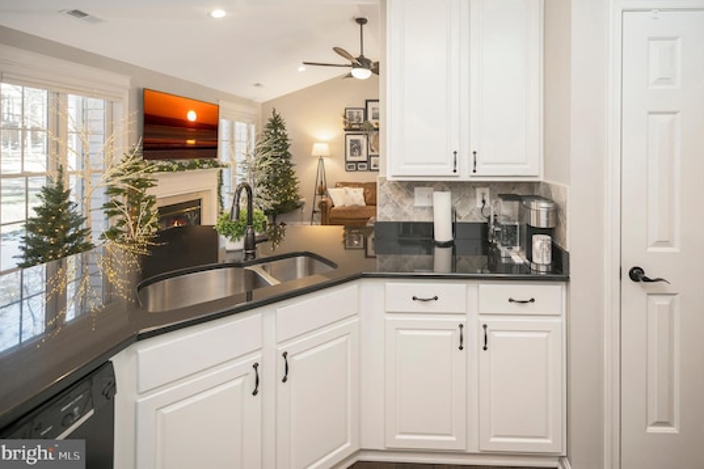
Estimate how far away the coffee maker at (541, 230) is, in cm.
208.2
